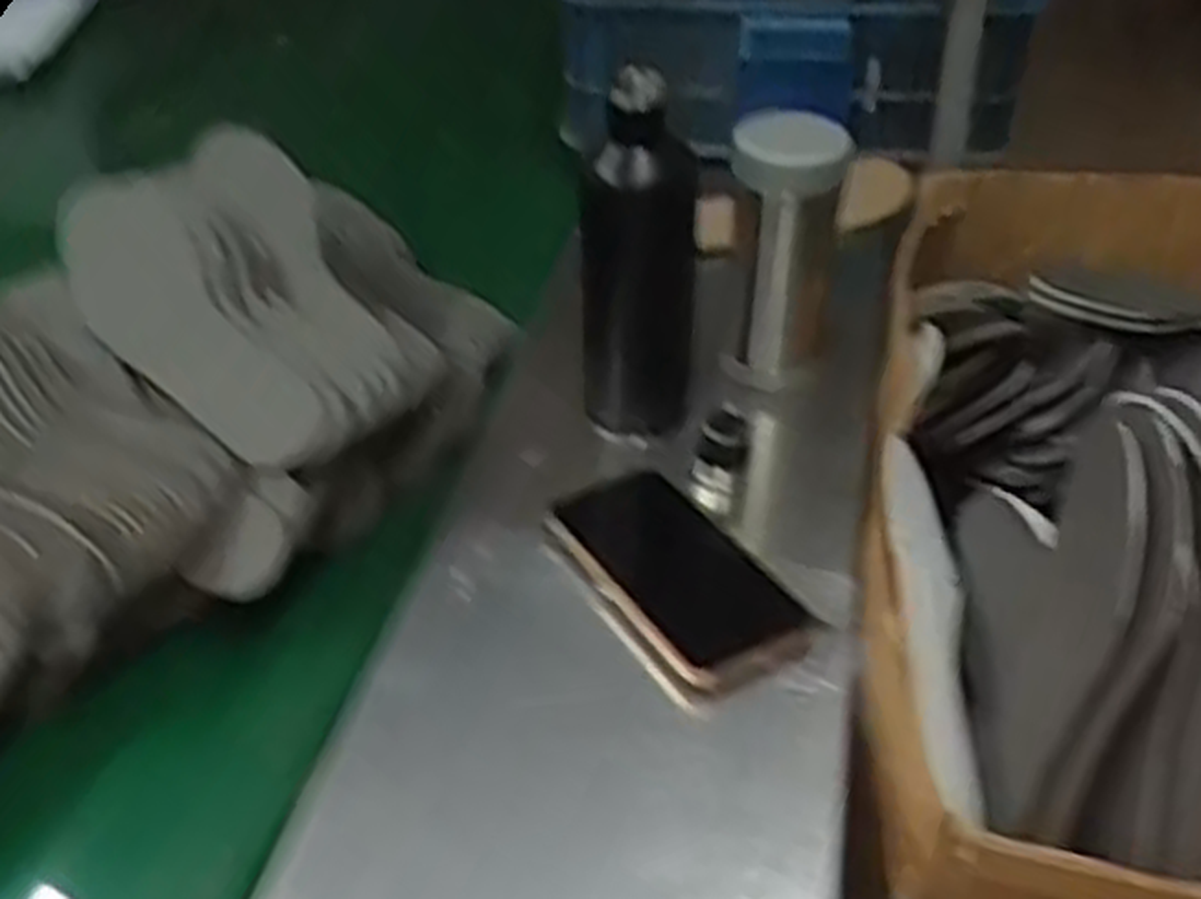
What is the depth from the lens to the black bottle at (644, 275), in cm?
74.9
